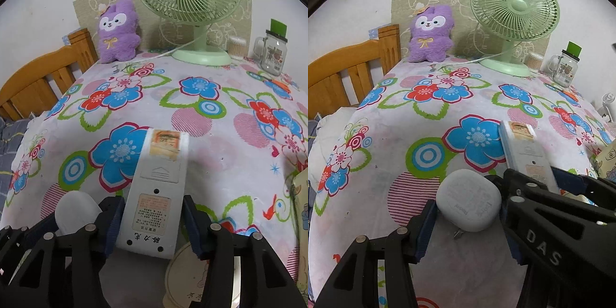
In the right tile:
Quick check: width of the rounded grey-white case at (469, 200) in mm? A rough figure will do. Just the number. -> 49
